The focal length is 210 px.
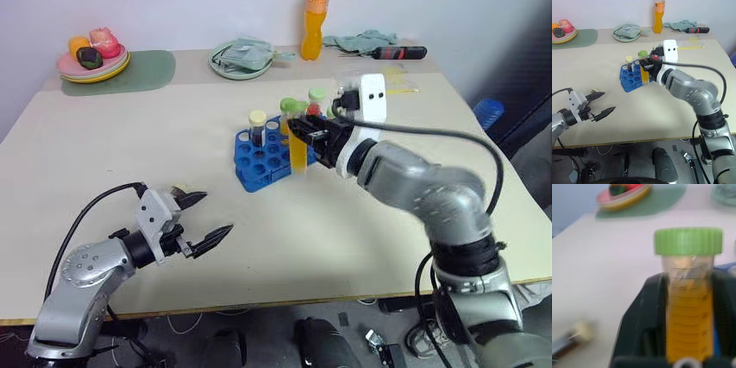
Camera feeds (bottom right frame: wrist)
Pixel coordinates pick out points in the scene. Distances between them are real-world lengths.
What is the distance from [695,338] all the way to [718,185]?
1.670 ft

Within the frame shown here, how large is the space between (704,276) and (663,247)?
2.4 cm

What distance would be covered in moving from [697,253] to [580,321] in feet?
1.046

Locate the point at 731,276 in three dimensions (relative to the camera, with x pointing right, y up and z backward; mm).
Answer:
(40, 0, -91)

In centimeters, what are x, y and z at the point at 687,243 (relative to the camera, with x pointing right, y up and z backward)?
(1.9, 1.4, -8.9)

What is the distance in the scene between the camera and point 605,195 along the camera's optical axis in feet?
2.470

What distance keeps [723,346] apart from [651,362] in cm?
3.3

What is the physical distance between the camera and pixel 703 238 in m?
0.088

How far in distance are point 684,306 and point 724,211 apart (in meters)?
0.416

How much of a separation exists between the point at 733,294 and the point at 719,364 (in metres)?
0.030

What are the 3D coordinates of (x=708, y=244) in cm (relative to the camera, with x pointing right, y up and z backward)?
(2.9, 1.4, -9.0)

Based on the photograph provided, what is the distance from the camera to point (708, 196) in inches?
20.88

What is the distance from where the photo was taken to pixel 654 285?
92 mm

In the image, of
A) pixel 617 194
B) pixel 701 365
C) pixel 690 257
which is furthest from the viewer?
pixel 617 194

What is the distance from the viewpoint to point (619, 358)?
2.45 inches

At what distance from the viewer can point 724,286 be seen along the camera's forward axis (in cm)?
8.3

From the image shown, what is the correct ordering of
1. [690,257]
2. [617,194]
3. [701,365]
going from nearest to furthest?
[701,365] < [690,257] < [617,194]

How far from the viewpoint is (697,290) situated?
97mm

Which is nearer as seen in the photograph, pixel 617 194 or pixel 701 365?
pixel 701 365

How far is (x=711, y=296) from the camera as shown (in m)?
0.101

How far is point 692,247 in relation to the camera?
0.089 metres

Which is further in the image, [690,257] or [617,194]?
[617,194]
